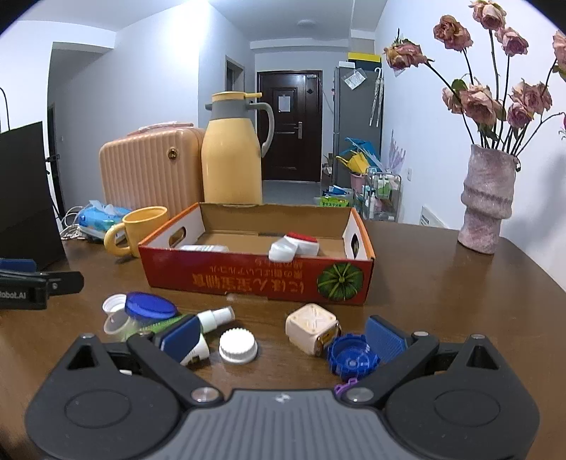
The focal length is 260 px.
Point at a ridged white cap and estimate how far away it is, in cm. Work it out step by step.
Pixel: (238, 346)
Edges: (218, 346), (258, 346)
Size in pixels = 258 − 218 = 40 px
Real size ≈ 4.1 cm
Depth = focal length × real size / size in pixels = 260 × 4.1 / 40 = 26.6 cm
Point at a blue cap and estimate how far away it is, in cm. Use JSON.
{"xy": [350, 359], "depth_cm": 24.0}
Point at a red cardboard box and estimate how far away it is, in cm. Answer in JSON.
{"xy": [258, 280], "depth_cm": 33.5}
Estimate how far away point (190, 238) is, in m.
0.50
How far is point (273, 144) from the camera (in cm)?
448.1
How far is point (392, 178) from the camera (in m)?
1.86
